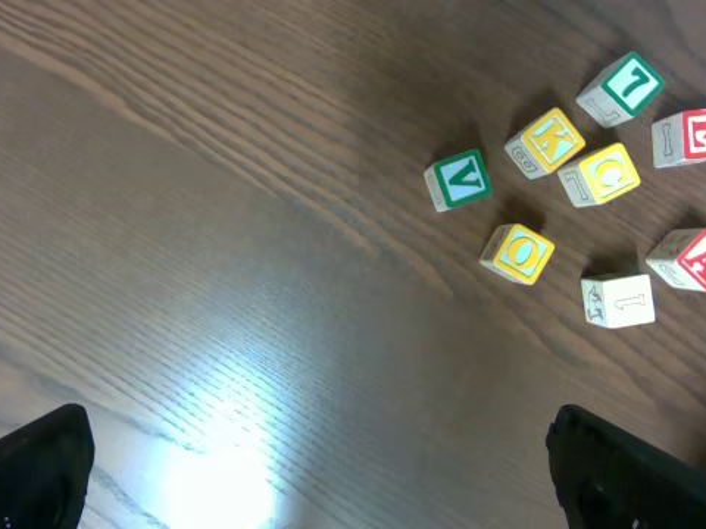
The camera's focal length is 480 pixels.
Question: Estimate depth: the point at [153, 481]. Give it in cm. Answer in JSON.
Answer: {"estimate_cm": 33.1}

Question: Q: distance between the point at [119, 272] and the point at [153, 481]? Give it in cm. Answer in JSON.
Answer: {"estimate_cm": 15.2}

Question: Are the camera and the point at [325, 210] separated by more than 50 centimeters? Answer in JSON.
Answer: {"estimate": false}

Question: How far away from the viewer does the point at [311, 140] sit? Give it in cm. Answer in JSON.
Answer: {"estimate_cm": 32.7}

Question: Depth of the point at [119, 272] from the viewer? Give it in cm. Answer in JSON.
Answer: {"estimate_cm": 32.4}

